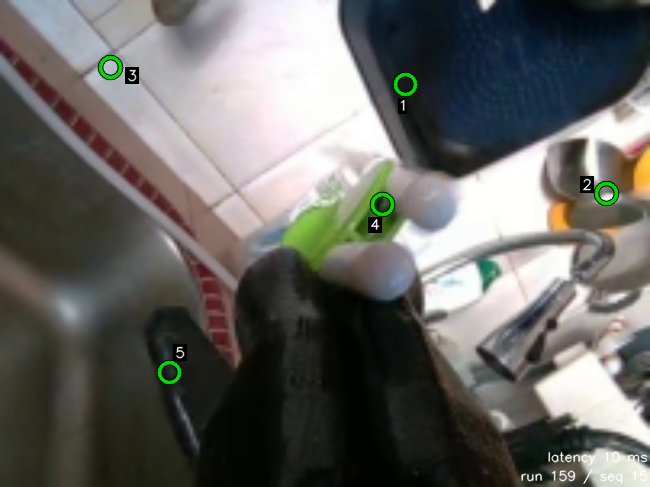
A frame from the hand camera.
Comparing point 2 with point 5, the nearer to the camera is point 5.
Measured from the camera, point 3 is 48.1 cm away.
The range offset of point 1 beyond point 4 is 45.2 cm.
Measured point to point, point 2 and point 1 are 30.2 cm apart.
